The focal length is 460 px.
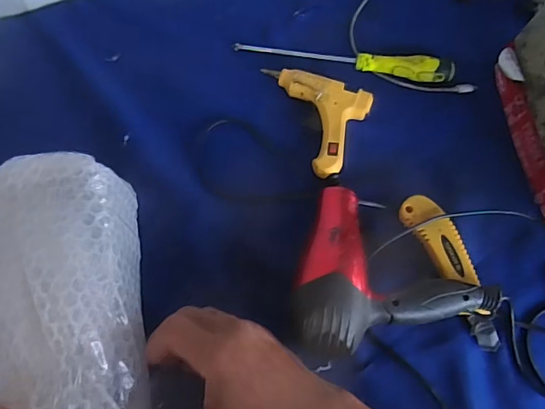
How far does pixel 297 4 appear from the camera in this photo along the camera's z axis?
0.552 m

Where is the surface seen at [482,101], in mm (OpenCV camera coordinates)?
(238, -117, 515)

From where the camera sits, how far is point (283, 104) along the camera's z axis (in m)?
0.503

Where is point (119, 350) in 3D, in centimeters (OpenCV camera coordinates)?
(-10.7, 10.2, 32.9)

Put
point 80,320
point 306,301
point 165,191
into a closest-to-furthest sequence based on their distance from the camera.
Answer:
point 80,320
point 306,301
point 165,191

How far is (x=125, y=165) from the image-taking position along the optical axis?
1.463 feet

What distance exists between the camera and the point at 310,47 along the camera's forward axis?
536 mm

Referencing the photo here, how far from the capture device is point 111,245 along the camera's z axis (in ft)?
1.148

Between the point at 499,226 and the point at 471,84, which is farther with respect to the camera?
the point at 471,84

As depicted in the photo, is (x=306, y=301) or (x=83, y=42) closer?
(x=306, y=301)

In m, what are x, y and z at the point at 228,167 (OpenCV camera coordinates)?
(-0.044, -0.038, 0.464)

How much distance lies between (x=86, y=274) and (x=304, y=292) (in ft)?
0.548

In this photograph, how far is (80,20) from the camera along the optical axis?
53.6 centimetres

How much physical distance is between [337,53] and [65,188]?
34.0 cm

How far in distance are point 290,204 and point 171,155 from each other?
12.8cm

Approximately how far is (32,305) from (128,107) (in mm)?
245

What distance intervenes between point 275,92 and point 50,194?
0.264 metres

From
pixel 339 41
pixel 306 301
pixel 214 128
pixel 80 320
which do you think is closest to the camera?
pixel 80 320

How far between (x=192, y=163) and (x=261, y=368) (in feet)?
0.720

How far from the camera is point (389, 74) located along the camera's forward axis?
1.708 ft

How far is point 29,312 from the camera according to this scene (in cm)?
30.6

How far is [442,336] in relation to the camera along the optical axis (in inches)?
16.32
